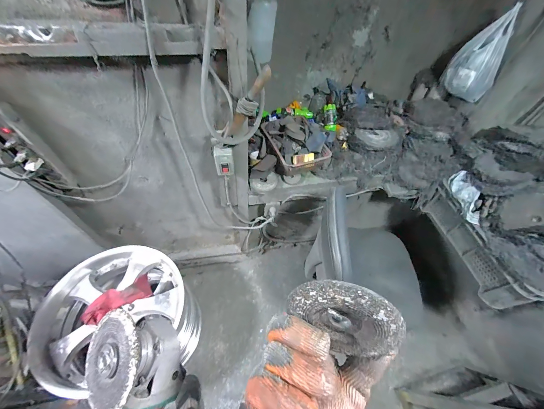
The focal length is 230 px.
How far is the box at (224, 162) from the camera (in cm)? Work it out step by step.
Endpoints: (220, 145), (224, 176)
Physical span ~ 10.8 cm
Span in pixels = sqrt((224 - 220)**2 + (176 - 145)**2) = 31 px
Depth = focal length * physical span / span in pixels = 230 * 10.8 / 31 = 80.1 cm
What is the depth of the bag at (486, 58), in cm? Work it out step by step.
Endpoints: (523, 2), (443, 87)
Physical span ~ 46.7 cm
Span in pixels = sqrt((523 - 443)**2 + (87 - 2)**2) = 117 px
Depth = focal length * physical span / span in pixels = 230 * 46.7 / 117 = 91.8 cm
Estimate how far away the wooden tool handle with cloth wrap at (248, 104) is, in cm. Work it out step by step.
Endpoints: (264, 66), (236, 133)
Physical span ~ 20.3 cm
Span in pixels = sqrt((264 - 236)**2 + (133 - 66)**2) = 73 px
Depth = focal length * physical span / span in pixels = 230 * 20.3 / 73 = 64.0 cm
